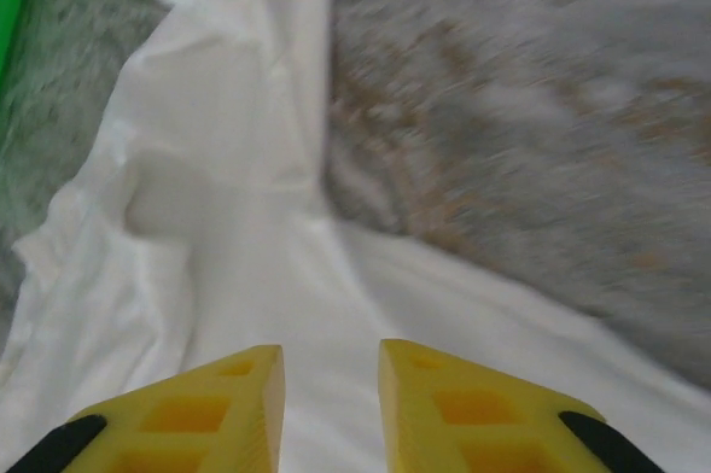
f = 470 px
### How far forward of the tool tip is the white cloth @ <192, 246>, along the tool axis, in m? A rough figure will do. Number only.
0.17

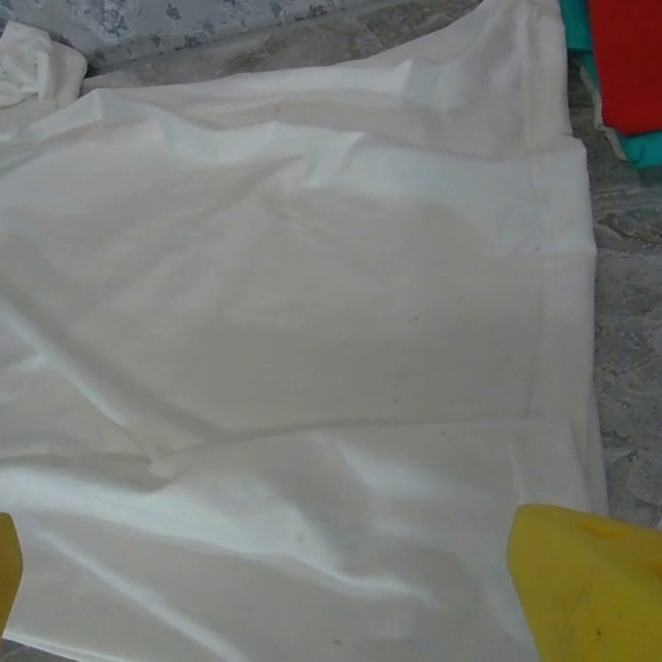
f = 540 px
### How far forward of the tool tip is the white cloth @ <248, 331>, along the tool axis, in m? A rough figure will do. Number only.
0.19

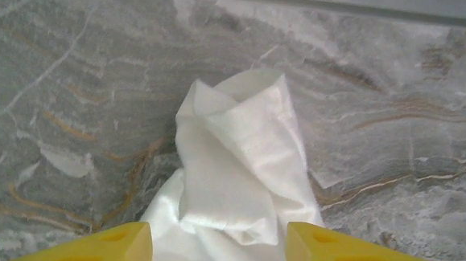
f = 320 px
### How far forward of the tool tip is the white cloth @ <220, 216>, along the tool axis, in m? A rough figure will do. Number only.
0.03

